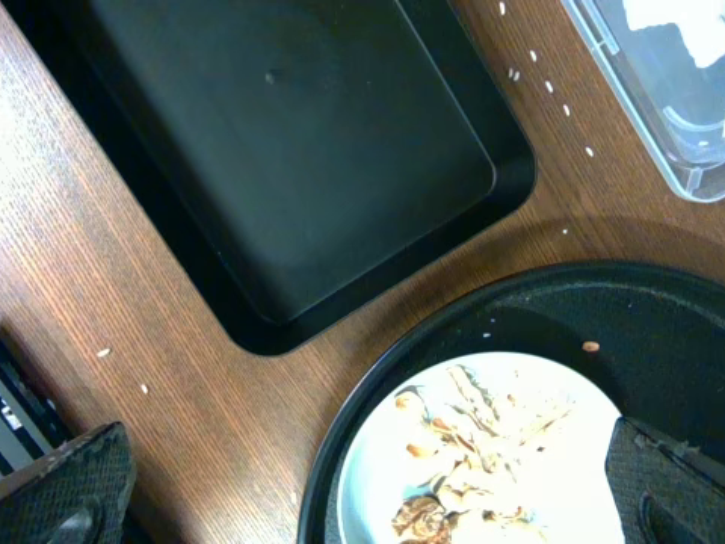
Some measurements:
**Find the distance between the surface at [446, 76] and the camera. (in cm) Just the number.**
28.4

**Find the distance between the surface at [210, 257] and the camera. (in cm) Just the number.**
29.0

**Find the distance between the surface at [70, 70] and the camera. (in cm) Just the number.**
27.2

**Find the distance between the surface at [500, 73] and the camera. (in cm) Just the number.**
28.8

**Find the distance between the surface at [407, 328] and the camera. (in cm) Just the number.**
30.3

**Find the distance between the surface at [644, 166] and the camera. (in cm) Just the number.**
29.7

